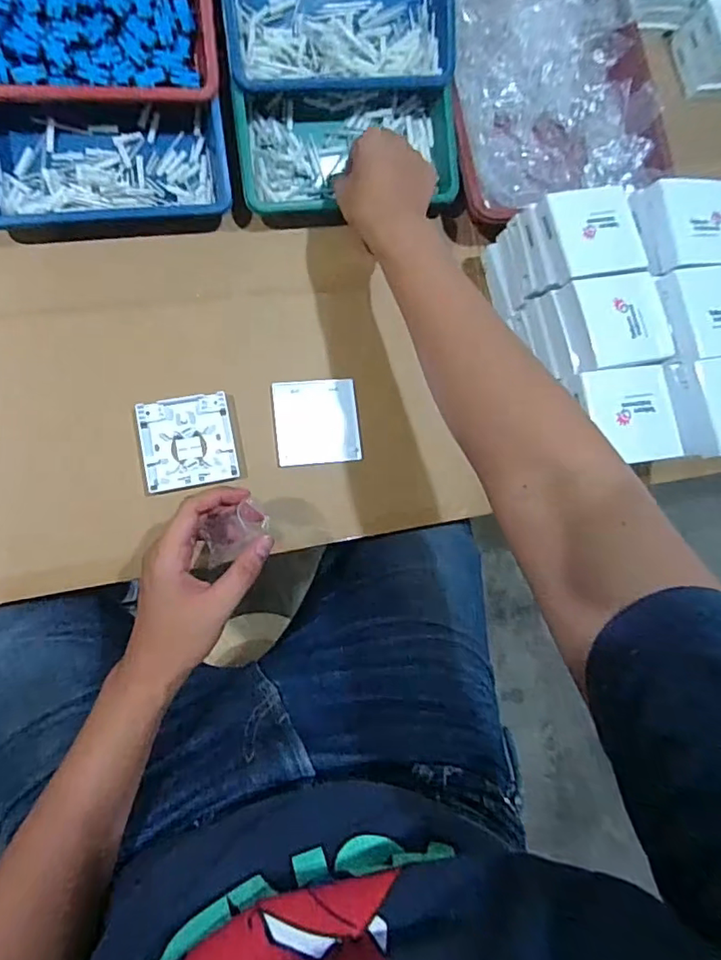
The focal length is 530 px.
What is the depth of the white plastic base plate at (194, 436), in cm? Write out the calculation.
Endpoints: (139, 452), (235, 436)
Real size ≈ 9.5 cm
Size in the image = √((235 - 139)² + (452 - 436)²) = 97 px
Distance from the camera = focal length × real size / size in the image = 530 × 9.5 / 97 = 51.9 cm
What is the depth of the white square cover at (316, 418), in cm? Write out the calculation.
Endpoints: (314, 380), (322, 465)
Real size ≈ 8.8 cm
Size in the image = √((322 - 314)² + (465 - 380)²) = 85 px
Distance from the camera = focal length × real size / size in the image = 530 × 8.8 / 85 = 54.9 cm
